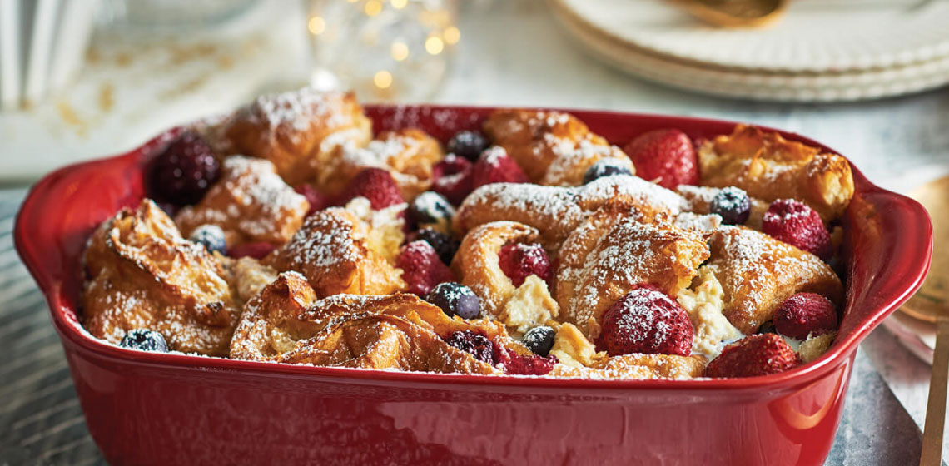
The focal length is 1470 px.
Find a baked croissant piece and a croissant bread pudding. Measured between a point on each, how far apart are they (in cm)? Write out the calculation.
Baked croissant piece: pixel (356, 332), depth ≈ 39.6 cm
Croissant bread pudding: pixel (474, 249), depth ≈ 43.1 cm
Gap across the image ≈ 3.9 cm
Depth gap = 43.1 − 39.6 = 3.5 cm
Distance = √(gap across the image² + depth gap²) = √(3.9² + 3.5²) = 5.2 cm
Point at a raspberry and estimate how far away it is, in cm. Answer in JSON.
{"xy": [646, 324], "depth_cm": 39.4}
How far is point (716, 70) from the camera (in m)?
0.605
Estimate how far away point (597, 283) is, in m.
0.412
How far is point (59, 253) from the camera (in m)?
0.447
